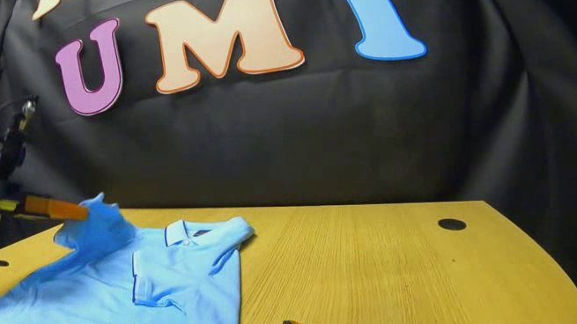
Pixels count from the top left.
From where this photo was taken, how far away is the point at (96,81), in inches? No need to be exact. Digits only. 25
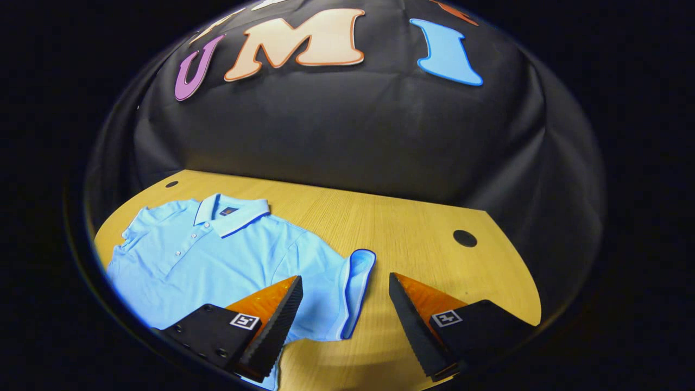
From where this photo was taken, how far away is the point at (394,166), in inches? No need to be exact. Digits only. 16
